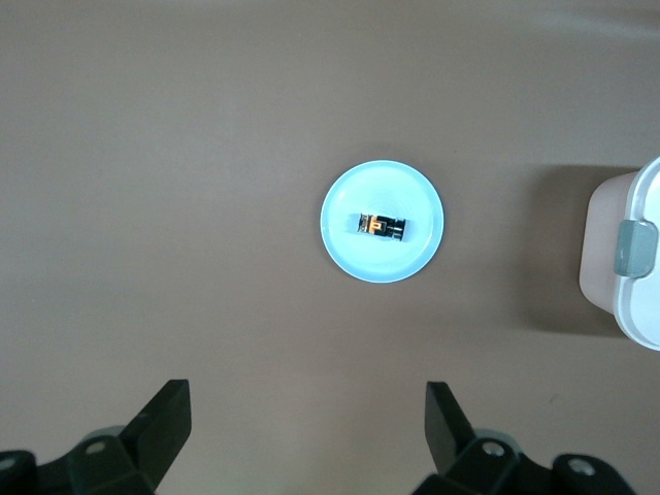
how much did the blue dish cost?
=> Can't tell from the photo.
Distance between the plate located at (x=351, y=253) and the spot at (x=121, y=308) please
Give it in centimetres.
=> Around 40.1 cm, point to point.
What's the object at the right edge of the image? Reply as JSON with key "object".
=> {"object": "white container with a lid and a grey-green clip"}
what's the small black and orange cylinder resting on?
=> It's resting on the round light blue plate.
